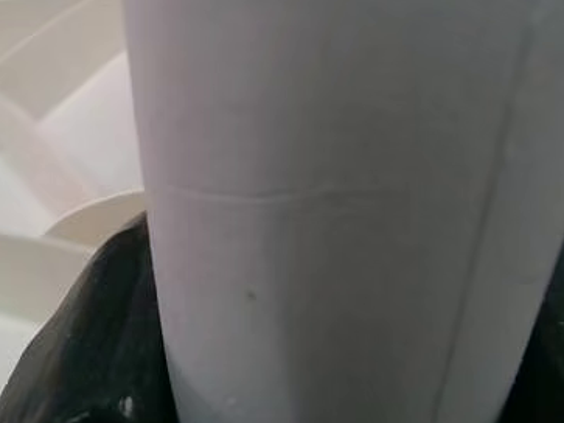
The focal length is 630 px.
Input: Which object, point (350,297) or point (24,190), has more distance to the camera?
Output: point (24,190)
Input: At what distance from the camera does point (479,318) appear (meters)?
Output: 0.056 m
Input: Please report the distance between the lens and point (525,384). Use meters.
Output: 0.062 m
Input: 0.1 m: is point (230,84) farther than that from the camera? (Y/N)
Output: N
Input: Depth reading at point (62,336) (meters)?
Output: 0.062 m
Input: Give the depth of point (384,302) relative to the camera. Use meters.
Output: 0.053 m
